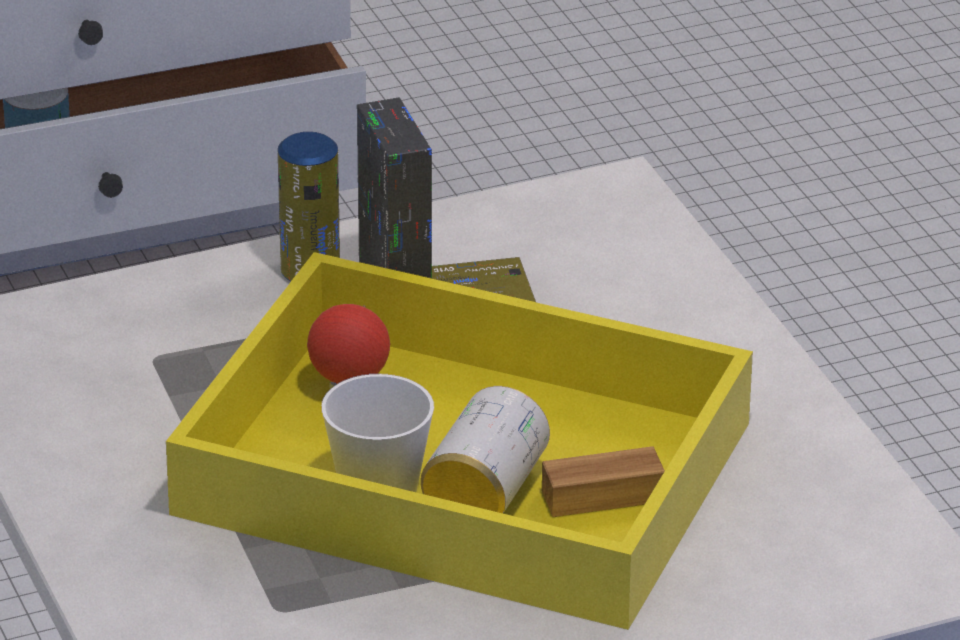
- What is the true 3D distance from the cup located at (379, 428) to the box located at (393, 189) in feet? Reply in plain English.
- Around 0.7 ft, point to point.
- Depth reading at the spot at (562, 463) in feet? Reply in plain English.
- Looks like 10.9 ft.
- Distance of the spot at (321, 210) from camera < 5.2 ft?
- no
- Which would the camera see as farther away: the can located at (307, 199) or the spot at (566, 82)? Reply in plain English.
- That would be the spot at (566, 82).
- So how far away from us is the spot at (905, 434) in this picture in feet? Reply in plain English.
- Around 14.9 ft.
